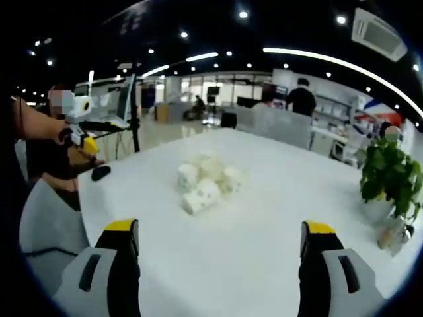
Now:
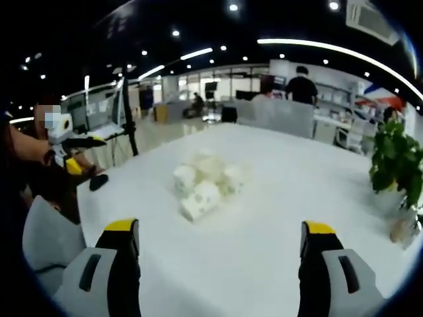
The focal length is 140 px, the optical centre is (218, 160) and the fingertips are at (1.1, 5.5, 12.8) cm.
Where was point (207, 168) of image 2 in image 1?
[209, 167]
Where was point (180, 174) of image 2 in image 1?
[184, 171]
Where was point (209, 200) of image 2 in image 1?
[210, 196]
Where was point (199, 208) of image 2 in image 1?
[200, 202]
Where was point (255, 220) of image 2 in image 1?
[251, 218]
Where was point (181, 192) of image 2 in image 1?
[183, 187]
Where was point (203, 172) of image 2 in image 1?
[205, 171]
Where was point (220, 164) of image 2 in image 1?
[221, 164]
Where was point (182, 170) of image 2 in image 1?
[185, 167]
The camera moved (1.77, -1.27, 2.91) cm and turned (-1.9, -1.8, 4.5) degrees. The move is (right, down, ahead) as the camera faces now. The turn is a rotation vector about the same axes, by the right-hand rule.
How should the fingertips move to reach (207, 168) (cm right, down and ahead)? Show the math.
Match in image 1: (209, 167)
Lens distortion: small
Without the rotation = (209, 167) rotated by (1.9, 1.8, -4.5) degrees = (214, 163)
Parallax in x = 214 − 207 = 7 px, too small to triangulate
Depth ≈ 36.0 cm
Right of the camera = (x − centre x) × depth / focal length = (207 − 218) × 36.0 / 140 = -2.8 cm
Down from the camera = (y − centre y) × depth / focal length = (168 − 160) × 36.0 / 140 = 2.1 cm
From the fingertips = (right, down, depth) − fingertips = (-2.8, 2.1, 36.0) − (1.1, 5.5, 12.8) = (-3.9, -3.4, 23.2) cm
Would the fingertips close on that exact spot? no
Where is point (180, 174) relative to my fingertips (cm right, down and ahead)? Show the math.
Match in image 1: (184, 171)
Lens distortion: small
Without the rotation = (184, 171) rotated by (1.9, 1.8, -4.5) degrees = (189, 169)
Parallax in x = 189 − 180 = 9 px, too small to triangulate
Depth ≈ 32.6 cm
Right of the camera ≈ -9.1 cm
Down from the camera ≈ 3.4 cm
From the fingertips = (right, down, depth) − fingertips = (-9.1, 3.4, 32.6) − (1.1, 5.5, 12.8) = (-10.2, -2.1, 19.8) cm
Would the fingertips close on that exact spot? no
